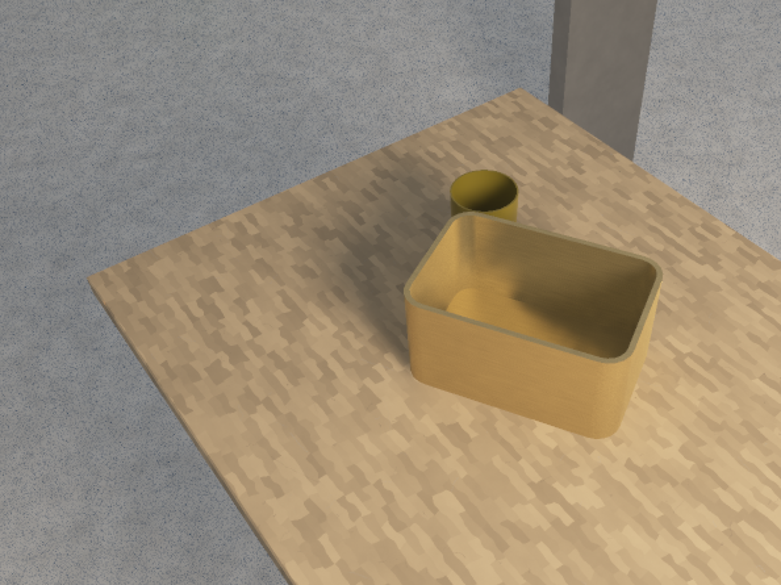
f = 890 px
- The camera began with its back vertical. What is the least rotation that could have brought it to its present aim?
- 44°
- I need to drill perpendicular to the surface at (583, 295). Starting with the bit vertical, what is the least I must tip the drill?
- 90°
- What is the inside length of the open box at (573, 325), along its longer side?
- 22 cm
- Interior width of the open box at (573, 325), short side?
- 14 cm
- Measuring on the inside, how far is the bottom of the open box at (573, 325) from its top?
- 11 cm
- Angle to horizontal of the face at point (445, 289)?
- 90°
